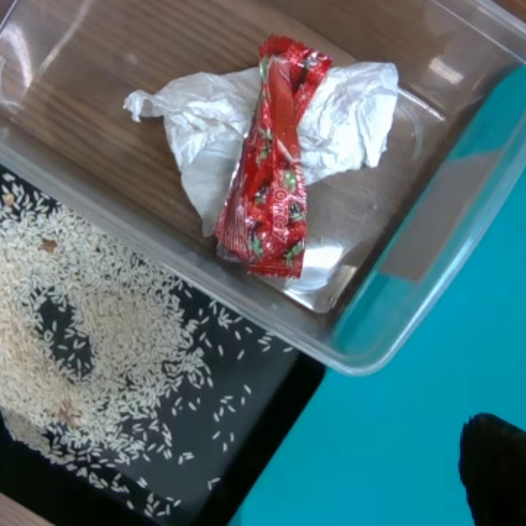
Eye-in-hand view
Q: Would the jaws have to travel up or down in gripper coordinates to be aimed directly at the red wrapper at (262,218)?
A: down
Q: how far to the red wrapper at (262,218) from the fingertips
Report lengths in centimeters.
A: 18.3
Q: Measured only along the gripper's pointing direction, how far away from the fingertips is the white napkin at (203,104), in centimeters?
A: 20.1
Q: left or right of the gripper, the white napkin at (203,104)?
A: left
